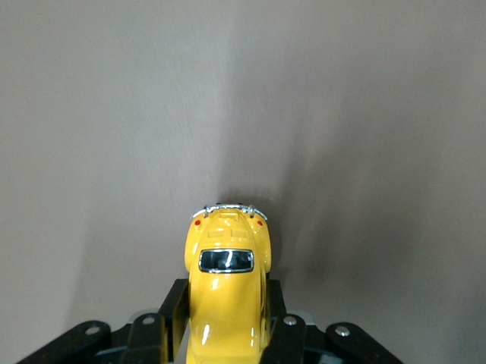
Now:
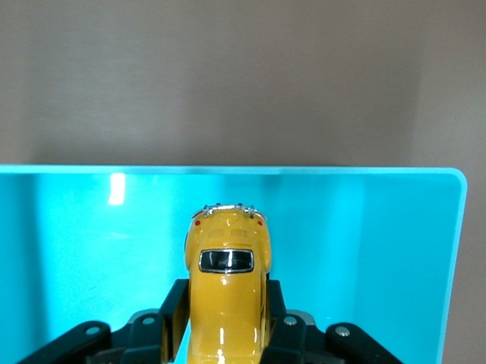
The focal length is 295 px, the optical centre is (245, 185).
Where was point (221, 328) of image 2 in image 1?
moved
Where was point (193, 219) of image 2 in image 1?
moved
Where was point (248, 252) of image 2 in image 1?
moved
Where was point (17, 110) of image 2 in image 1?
[59, 311]
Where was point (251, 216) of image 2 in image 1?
moved
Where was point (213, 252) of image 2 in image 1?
moved
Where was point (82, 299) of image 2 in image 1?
out of view
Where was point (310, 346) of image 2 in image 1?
on the gripper
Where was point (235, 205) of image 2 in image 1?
moved
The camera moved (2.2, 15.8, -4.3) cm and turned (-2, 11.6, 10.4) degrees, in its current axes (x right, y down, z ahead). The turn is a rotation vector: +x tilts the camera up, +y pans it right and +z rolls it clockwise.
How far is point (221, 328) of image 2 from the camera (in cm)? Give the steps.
In image 1: it moved, so can't triangulate
Depth by eye ≈ 13.2 cm
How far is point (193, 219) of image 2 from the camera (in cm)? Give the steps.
In image 1: it moved, so can't triangulate
Depth by eye ≈ 15.9 cm
